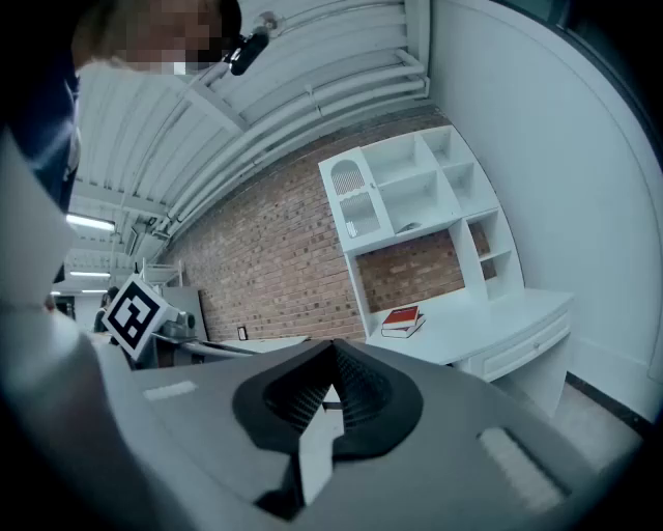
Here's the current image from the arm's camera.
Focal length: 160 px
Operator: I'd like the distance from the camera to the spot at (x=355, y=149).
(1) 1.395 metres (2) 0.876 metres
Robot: (2) 0.876 metres
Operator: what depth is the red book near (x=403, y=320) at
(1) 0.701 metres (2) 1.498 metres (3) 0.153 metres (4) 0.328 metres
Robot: (1) 0.701 metres
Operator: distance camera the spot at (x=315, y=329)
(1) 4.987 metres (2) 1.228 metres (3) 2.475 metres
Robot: (2) 1.228 metres
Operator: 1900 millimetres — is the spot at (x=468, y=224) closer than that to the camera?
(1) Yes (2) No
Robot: (1) Yes
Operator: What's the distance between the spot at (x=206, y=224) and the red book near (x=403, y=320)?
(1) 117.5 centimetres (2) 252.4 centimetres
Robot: (2) 252.4 centimetres
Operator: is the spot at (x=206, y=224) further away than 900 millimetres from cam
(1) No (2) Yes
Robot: (2) Yes
